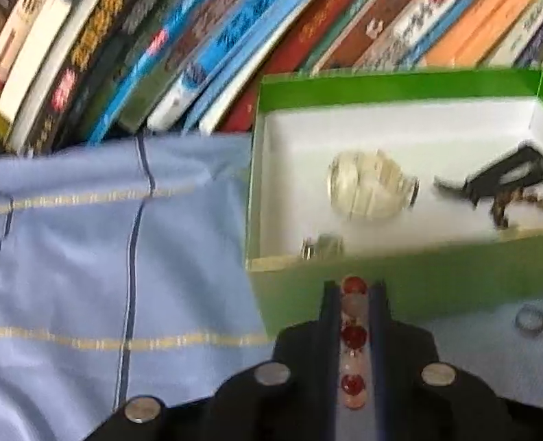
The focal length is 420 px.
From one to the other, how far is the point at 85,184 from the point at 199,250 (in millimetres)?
150

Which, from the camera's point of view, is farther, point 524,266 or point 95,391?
point 95,391

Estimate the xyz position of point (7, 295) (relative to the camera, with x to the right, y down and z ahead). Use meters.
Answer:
(-0.229, 0.067, 0.306)

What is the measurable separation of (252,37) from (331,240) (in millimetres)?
180

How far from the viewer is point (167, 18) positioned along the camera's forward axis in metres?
0.29

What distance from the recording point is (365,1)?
30.5cm

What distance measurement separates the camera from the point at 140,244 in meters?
0.33

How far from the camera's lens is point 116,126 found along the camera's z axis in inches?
15.72

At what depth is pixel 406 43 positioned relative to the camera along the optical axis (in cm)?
32.5

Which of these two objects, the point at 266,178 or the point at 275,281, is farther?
the point at 266,178

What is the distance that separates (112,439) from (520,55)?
42.3cm

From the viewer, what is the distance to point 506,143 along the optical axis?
0.36 metres

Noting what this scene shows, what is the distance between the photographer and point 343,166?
0.988 ft

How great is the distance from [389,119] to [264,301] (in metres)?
0.23

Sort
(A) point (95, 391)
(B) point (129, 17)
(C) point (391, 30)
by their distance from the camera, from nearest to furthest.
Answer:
(A) point (95, 391), (B) point (129, 17), (C) point (391, 30)

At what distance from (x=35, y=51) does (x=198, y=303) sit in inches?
10.14

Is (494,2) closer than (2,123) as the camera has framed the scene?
Yes

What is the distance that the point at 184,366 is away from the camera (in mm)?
250

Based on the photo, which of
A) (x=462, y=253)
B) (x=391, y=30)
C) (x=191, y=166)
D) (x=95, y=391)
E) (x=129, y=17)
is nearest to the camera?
(x=462, y=253)

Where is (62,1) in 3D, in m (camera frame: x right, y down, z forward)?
(-0.181, -0.170, 0.282)

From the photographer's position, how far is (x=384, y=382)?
0.07 meters

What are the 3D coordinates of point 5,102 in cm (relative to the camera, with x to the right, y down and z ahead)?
(-26.7, -10.6, 34.3)
